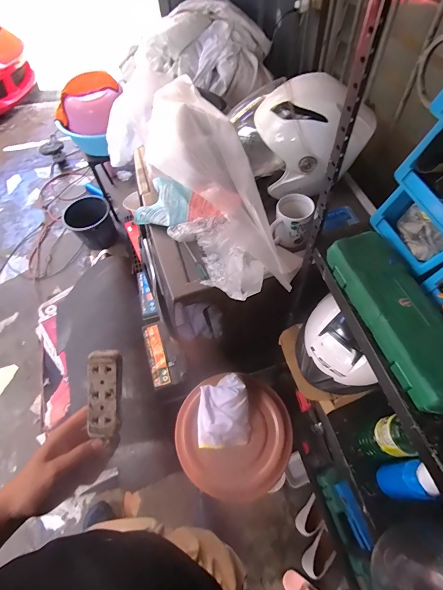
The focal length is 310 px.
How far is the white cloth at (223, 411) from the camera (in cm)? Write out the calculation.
Opposite edges: (224, 376), (224, 448)
True span ≈ 23.5 cm
Apparent span = 448 - 376 = 72 px
Distance from the camera = focal length × true span / apparent span = 310 × 23.5 / 72 = 101.2 cm
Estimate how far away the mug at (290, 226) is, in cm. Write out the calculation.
Opposite edges: (299, 194), (284, 248)
True span ≈ 13.3 cm
Apparent span = √((299 - 284)² + (248 - 194)²) = 56 px
Distance from the camera = focal length × true span / apparent span = 310 × 13.3 / 56 = 73.6 cm
